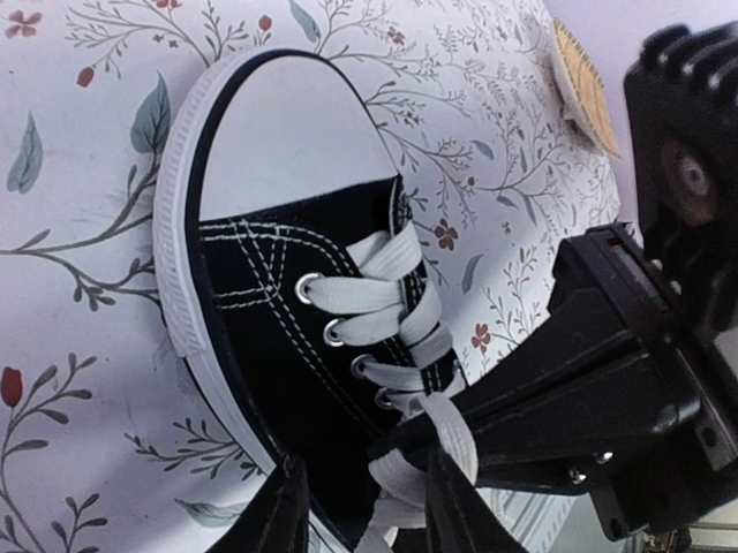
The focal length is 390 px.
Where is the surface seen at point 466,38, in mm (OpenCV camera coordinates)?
(78, -181, 263)

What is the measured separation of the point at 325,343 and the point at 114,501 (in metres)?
0.086

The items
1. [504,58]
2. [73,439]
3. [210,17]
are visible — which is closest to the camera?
[73,439]

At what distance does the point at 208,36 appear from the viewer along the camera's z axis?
12.9 centimetres

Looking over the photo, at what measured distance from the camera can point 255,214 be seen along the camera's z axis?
0.097 metres

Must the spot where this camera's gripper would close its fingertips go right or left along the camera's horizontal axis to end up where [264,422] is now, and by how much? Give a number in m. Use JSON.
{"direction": "left", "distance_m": 0.028}

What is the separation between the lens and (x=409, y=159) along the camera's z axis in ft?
0.644

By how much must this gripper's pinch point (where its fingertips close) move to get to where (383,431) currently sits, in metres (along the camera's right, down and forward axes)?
(0.006, 0.003, 0.034)

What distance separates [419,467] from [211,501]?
0.240 ft

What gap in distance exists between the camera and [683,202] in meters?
0.054

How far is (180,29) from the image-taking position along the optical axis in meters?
0.121

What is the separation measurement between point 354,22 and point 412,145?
0.252 ft

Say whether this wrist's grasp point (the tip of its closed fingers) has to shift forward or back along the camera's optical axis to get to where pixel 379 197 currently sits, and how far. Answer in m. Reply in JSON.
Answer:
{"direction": "forward", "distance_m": 0.024}

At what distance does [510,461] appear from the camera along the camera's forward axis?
0.291 ft

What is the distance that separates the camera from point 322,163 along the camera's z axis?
0.346ft

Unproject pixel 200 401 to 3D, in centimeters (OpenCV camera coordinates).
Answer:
(-5.4, 4.2, 11.5)

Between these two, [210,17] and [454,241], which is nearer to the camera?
[210,17]

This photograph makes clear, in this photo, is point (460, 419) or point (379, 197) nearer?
point (460, 419)

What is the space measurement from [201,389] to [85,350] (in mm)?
37

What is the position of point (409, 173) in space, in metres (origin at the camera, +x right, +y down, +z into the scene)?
(0.022, -0.050, 0.194)

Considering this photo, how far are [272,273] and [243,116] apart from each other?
0.141ft

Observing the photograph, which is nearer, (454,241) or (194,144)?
(194,144)

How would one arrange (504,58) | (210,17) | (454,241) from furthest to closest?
(504,58) → (454,241) → (210,17)

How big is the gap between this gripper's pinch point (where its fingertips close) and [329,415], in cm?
2.6

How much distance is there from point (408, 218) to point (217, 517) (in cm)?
12.2

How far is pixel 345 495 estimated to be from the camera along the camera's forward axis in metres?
0.116

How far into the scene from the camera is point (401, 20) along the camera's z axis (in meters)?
0.213
